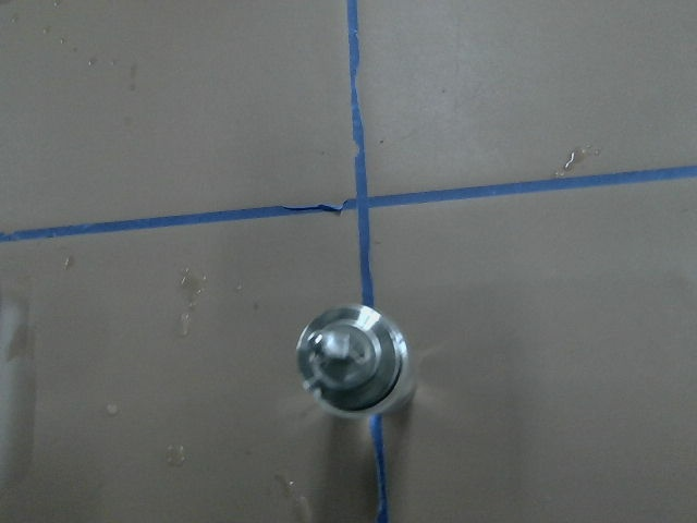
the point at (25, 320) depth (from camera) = 18.0 in
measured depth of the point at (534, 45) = 18.2 in
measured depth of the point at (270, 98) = 19.0 in
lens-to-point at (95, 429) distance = 16.6 in
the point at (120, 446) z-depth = 16.4 in
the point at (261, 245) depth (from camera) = 17.5 in
